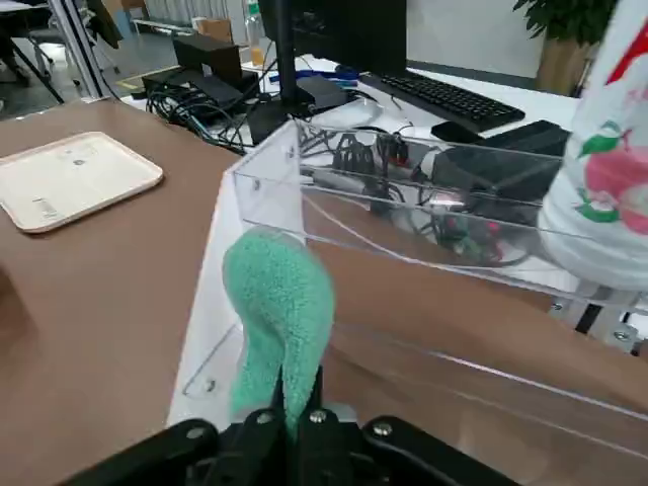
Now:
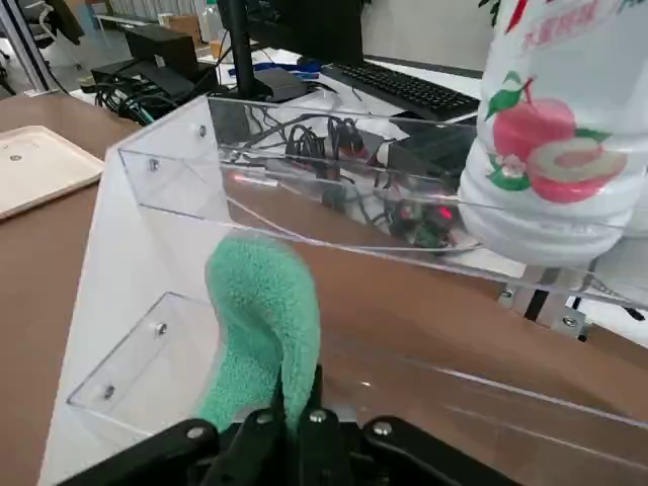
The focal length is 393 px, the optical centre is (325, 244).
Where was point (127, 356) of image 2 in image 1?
[224, 355]
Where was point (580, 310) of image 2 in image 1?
[631, 325]
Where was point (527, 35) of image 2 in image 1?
[629, 92]
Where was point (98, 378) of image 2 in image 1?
[204, 373]
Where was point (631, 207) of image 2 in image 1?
out of view
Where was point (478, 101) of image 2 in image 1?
[519, 113]
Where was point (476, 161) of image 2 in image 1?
[563, 193]
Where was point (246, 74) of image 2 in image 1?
[290, 83]
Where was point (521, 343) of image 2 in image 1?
[573, 355]
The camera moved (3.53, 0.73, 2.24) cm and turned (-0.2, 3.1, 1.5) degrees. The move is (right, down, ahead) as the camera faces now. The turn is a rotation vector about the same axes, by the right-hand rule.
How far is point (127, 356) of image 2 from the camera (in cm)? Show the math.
In image 1: (224, 355)
Lens distortion: small
Corrected for the turn = (224, 355) rotated by (0.2, -3.1, -1.5) degrees = (204, 358)
Shift in x = 204 - 127 = 77 px
Pixels from centre = 204 - 325 = -121 px
Depth = (focal length * move right - pixels from centre * move ahead) / shift = (393 * 3.53 - (-121) * 2.24) / 77 = (1387.29 - (-271.04)) / 77 = 1658.33 / 77 = 21.5 cm
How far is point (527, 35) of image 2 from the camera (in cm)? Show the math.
In image 1: (629, 92)
Lens distortion: small
Corrected for the turn = (629, 92) rotated by (0.2, -3.1, -1.5) degrees = (593, 89)
Shift in x = 593 - 527 = 66 px
Pixels from centre = 593 - 325 = 268 px
Depth = (focal length * move right - pixels from centre * move ahead) / shift = (393 * 3.53 - 268 * 2.24) / 66 = (1387.29 - 600.32) / 66 = 786.97 / 66 = 11.9 cm
